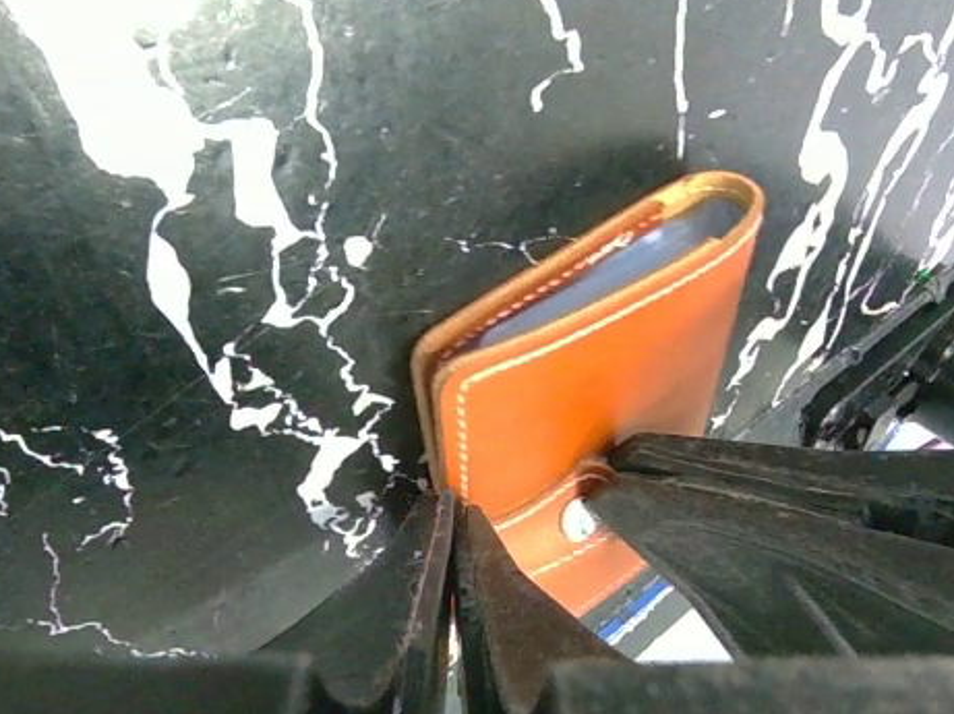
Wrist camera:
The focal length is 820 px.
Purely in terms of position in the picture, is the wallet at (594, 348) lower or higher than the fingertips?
In the picture, the wallet at (594, 348) appears higher than the fingertips.
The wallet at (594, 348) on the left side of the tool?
No.
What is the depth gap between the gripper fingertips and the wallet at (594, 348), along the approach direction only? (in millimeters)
Still 14mm.
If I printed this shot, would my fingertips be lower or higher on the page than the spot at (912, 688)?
The fingertips are higher in the shot.
